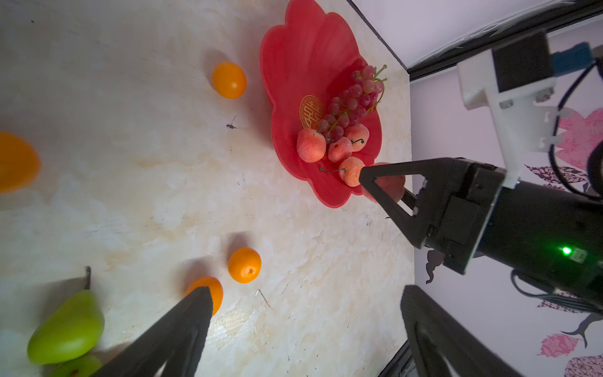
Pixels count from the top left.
Q1. The peach at (311, 140): how wide? [centimeters]
A1. 3.9 cm

Q2. Give me the depth of the green pear at (70, 333). [centimeters]
A2. 12.5 cm

Q3. How much distance lies between the red scalloped fruit bowl at (311, 58) and the peach at (311, 140), point to point? [centimeters]
A3. 13.3 cm

Q4. How far off is the red scalloped fruit bowl from whoever took this picture? [centimeters]
A4. 31.5 cm

